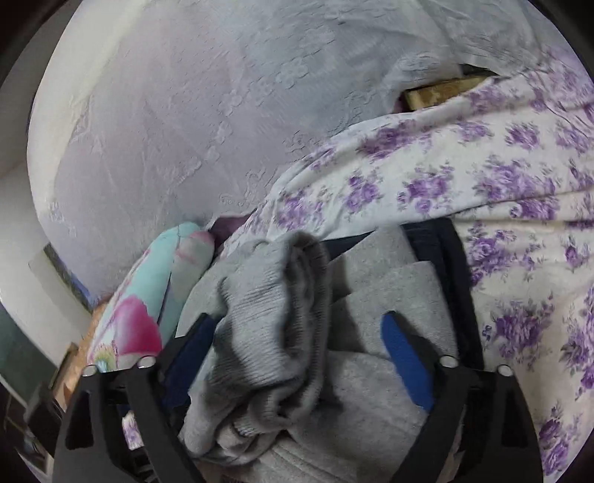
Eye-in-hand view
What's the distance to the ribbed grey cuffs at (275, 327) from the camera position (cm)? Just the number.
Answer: 10.0
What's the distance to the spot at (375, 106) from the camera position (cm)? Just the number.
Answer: 25.4
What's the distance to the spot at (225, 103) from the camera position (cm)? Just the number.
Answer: 31.2
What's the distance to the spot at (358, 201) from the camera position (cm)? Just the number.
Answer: 24.2
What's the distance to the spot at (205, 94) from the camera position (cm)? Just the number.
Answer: 30.6
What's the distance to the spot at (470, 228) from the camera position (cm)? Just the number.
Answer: 17.5
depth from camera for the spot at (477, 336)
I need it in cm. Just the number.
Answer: 11.5
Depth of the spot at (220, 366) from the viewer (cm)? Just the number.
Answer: 9.5
